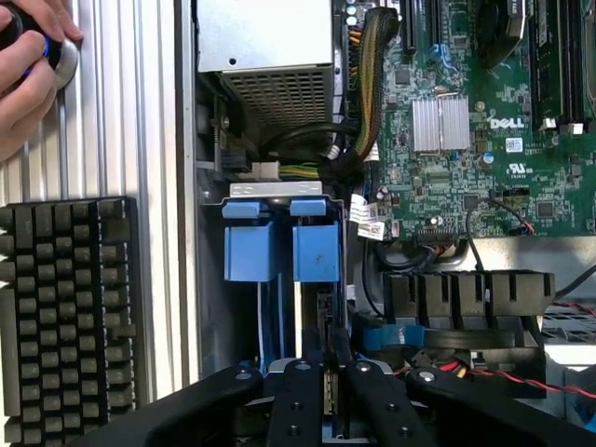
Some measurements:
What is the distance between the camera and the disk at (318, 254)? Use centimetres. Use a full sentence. The camera is separated from the disk at (318, 254) by 18 cm.
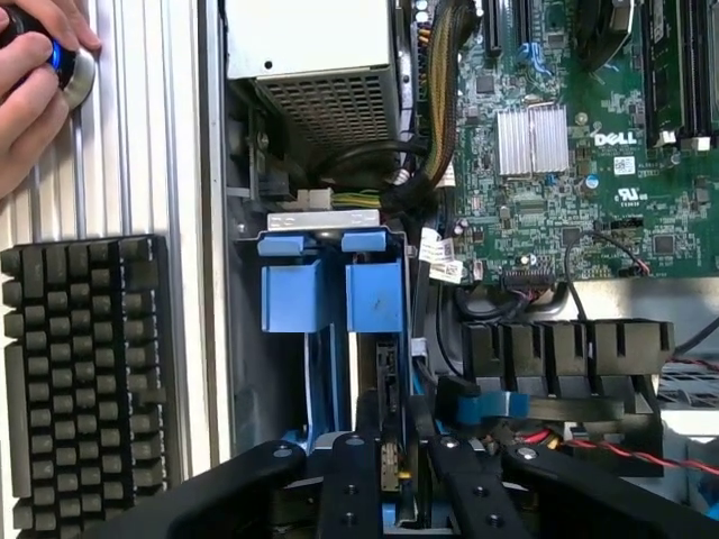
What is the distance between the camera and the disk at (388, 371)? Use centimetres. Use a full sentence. The camera is separated from the disk at (388, 371) by 18 cm.
